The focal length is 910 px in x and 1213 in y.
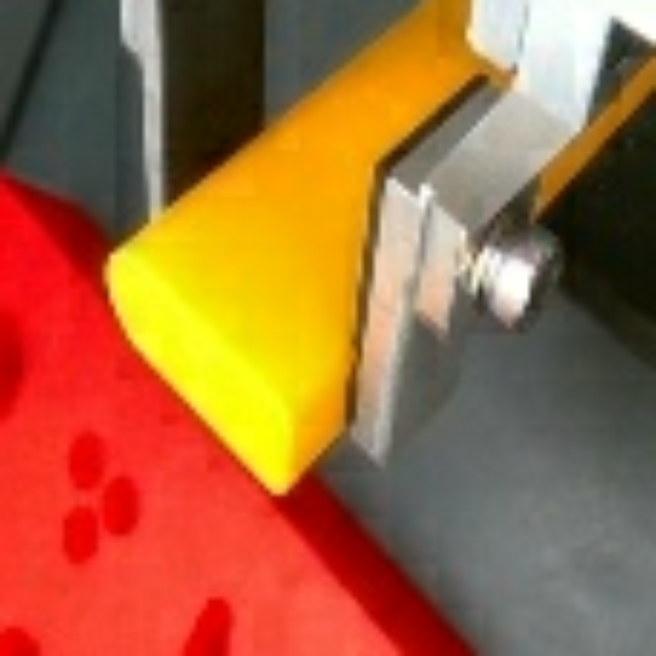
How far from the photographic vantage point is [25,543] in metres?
0.325

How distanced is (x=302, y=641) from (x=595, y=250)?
0.413 feet

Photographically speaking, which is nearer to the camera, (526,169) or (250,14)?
(526,169)

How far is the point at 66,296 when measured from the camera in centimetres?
32.7

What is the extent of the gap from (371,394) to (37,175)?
0.312 m

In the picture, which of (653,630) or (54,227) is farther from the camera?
(54,227)

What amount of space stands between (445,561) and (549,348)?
0.203 ft

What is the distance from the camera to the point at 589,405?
0.288m

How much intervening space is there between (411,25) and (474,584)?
153mm

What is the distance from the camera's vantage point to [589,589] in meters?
0.282

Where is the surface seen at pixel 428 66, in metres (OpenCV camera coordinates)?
(0.020, -0.039, 0.189)

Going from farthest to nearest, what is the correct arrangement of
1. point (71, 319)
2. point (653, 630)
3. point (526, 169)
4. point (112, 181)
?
1. point (112, 181)
2. point (71, 319)
3. point (653, 630)
4. point (526, 169)

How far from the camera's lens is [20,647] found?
34.0cm

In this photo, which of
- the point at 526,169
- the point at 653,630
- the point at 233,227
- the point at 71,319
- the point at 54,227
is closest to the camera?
the point at 526,169

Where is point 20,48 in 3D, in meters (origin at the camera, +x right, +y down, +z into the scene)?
(-0.138, -0.093, 0.404)

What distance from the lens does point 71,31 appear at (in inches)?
16.01

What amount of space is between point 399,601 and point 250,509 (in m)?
0.053

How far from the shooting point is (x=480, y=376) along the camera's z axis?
30.5 centimetres

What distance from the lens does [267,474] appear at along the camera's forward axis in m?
0.142

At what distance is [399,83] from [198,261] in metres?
0.056

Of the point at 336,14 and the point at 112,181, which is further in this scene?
the point at 112,181

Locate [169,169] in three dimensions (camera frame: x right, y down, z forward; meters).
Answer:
(-0.028, -0.021, 0.160)

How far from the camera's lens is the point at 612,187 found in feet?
0.937
